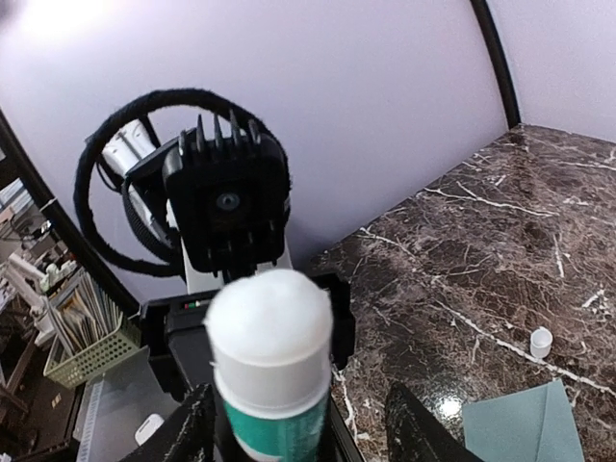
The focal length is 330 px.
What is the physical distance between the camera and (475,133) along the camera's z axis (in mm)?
707

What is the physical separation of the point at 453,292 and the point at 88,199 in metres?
0.422

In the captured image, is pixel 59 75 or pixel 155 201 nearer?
pixel 155 201

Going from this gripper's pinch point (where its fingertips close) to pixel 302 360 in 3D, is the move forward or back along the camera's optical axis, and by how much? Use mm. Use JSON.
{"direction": "back", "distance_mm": 45}

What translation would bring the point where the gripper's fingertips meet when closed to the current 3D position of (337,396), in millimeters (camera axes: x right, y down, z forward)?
(45, 145, 268)

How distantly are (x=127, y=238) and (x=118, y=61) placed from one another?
32.5 centimetres

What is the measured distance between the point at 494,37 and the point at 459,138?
11.00 inches

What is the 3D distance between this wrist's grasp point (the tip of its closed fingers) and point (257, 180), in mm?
68

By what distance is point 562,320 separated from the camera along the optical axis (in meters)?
0.281

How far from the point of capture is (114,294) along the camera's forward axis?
578mm

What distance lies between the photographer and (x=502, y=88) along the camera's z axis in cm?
67.4

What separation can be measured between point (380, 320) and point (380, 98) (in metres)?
0.429

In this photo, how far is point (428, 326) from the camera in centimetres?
38.0

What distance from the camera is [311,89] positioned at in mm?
567

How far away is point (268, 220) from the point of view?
0.356ft

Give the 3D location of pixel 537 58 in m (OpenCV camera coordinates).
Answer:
(0.538, -0.392, 0.538)

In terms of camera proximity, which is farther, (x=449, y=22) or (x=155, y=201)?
(x=449, y=22)

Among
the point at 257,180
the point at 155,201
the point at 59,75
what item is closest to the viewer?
the point at 257,180

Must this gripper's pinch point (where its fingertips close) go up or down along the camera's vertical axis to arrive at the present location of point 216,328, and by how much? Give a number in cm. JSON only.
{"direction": "up", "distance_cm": 3.6}

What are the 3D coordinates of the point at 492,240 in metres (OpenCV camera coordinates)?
(0.290, 0.012, 0.439)

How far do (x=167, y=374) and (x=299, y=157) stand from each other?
514 mm

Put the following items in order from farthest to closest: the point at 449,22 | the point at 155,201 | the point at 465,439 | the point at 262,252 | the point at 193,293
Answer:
1. the point at 449,22
2. the point at 465,439
3. the point at 155,201
4. the point at 193,293
5. the point at 262,252

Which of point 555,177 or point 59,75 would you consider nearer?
point 59,75

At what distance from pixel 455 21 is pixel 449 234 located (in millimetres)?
507

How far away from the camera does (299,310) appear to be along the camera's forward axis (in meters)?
0.051

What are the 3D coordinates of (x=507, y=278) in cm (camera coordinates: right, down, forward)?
(27.3, 6.1, 37.1)

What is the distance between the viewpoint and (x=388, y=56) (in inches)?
22.94
